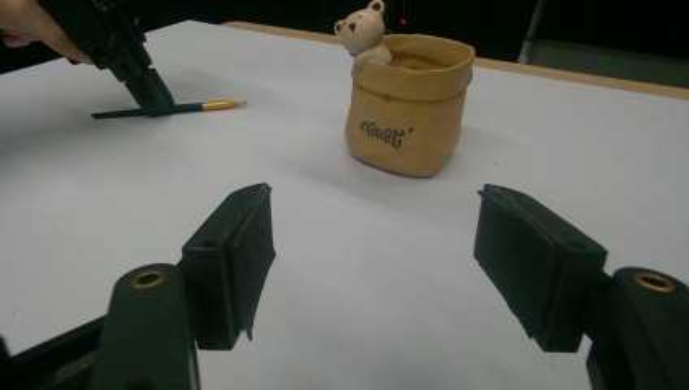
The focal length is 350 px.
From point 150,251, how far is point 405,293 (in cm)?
14.9

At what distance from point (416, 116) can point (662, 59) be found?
1551mm

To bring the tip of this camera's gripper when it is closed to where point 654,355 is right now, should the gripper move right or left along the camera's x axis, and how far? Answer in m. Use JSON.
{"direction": "right", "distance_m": 0.034}

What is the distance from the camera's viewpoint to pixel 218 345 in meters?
0.073

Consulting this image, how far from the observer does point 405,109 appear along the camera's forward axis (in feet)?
0.710

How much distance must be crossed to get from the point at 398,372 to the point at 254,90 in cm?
32.4

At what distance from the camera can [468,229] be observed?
21.0cm

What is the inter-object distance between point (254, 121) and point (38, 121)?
0.216 m

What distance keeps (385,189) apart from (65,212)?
21.6cm

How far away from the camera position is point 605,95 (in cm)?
34.4

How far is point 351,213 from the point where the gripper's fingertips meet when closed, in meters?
0.112

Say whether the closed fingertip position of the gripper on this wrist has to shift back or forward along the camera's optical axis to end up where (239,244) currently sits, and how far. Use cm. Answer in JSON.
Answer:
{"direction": "back", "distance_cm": 3.8}

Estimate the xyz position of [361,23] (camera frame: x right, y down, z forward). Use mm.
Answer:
(10, -101, 208)

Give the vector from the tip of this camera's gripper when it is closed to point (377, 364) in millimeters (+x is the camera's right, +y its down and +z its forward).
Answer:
(6, 66, 39)

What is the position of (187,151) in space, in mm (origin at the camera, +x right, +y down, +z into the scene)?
(-128, -35, 289)

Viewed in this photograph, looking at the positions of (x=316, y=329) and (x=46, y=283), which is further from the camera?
(x=46, y=283)

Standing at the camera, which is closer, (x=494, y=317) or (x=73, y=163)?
(x=494, y=317)

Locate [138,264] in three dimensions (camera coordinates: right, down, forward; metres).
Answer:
(-0.116, 0.039, 0.199)

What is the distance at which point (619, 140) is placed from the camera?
280 mm

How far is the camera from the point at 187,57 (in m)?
0.473

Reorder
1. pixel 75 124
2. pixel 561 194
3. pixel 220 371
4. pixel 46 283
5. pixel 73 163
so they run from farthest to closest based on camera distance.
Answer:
pixel 75 124 → pixel 73 163 → pixel 561 194 → pixel 46 283 → pixel 220 371

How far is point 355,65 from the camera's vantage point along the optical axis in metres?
0.224

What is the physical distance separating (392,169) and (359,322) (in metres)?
0.115

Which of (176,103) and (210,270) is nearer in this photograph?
(210,270)

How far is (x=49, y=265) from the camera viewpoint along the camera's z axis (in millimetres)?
200

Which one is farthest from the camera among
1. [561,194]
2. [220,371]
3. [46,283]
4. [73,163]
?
[73,163]

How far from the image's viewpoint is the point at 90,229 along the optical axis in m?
0.222
